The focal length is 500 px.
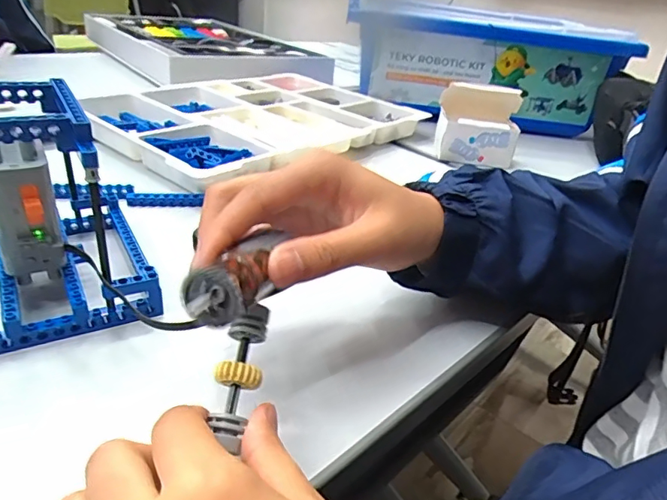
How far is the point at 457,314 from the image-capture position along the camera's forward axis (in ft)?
1.111

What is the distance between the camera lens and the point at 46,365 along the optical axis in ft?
0.870

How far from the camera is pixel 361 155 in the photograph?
0.597 m

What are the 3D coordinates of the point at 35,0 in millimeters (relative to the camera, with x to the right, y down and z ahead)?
(-1385, -1162, 2355)

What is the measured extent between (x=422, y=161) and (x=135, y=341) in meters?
0.412

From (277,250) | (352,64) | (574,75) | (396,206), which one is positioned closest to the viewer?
(277,250)

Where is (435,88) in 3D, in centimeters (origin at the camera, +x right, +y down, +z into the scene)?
(14.6, -23.3, 72.3)

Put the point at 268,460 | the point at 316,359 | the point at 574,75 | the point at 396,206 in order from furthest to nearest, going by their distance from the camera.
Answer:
the point at 574,75
the point at 316,359
the point at 396,206
the point at 268,460

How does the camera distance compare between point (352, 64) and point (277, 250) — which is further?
point (352, 64)

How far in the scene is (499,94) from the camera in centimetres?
58.7

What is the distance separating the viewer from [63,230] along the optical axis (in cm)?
36.9

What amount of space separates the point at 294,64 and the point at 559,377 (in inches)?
25.13

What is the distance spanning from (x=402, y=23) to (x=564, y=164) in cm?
31.7

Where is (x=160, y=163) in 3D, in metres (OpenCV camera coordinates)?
(-0.158, -0.079, 0.463)

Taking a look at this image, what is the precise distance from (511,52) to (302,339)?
1.865ft

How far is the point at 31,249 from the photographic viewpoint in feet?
0.906

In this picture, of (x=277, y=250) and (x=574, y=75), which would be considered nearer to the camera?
(x=277, y=250)

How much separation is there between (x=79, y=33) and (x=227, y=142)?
92.13 inches

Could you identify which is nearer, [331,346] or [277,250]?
[277,250]

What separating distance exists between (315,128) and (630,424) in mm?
424

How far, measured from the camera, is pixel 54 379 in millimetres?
264

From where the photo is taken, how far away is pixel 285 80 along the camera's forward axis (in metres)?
0.764

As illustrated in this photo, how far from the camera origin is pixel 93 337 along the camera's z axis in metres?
0.283
